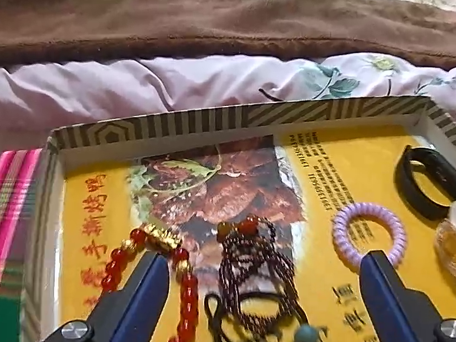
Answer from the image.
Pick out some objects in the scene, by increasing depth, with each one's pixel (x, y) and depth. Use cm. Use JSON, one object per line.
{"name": "brown braided cord necklace", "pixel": [248, 245], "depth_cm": 21.3}
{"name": "purple coiled hair tie", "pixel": [343, 244], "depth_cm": 21.8}

